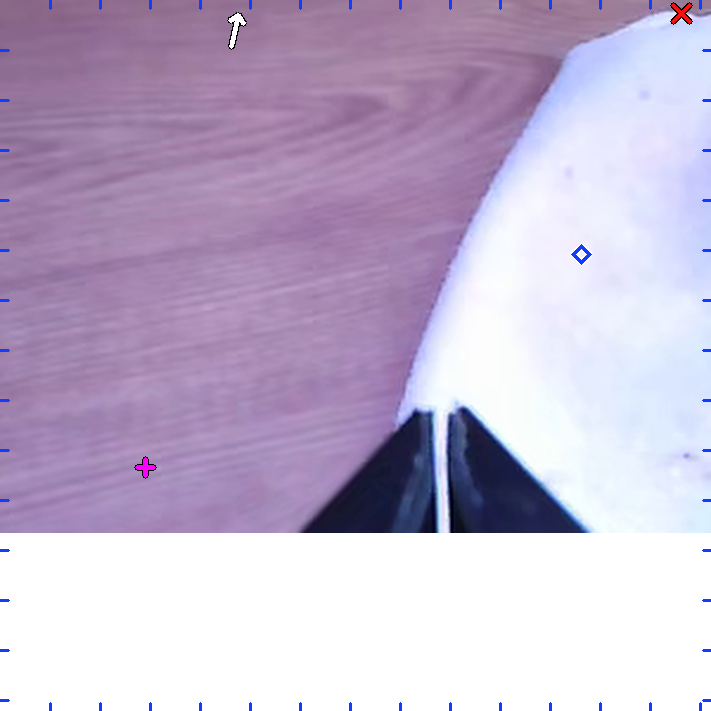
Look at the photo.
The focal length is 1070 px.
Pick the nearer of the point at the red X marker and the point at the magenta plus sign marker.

the point at the magenta plus sign marker

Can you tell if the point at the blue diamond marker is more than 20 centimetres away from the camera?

yes

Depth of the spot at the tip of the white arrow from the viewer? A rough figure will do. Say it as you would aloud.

thirty-five centimetres

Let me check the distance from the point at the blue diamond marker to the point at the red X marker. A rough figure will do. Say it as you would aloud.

eleven centimetres

